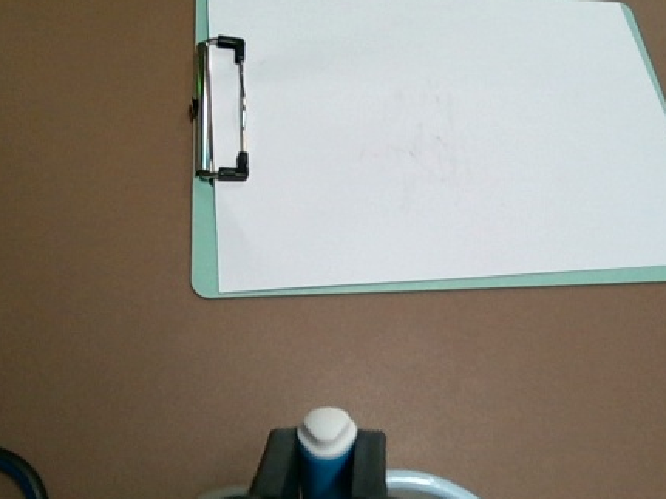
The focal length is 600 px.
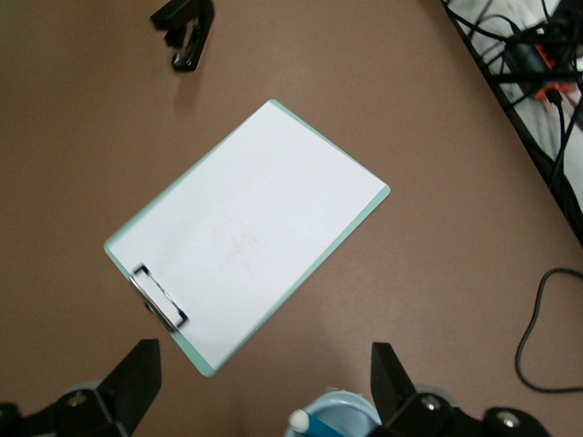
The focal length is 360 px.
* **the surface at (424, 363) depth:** 367 mm
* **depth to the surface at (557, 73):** 438 mm
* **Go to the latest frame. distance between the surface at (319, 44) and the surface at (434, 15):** 179 mm
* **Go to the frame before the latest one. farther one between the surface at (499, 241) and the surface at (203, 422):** the surface at (499, 241)
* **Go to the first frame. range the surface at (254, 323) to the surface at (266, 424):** 48 mm
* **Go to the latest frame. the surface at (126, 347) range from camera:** 414 mm
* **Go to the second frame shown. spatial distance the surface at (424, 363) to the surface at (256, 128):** 359 mm
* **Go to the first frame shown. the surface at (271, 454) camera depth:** 146 mm
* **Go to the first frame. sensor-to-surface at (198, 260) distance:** 301 mm
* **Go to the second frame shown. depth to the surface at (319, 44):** 548 mm
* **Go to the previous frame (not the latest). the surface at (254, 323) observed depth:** 292 mm
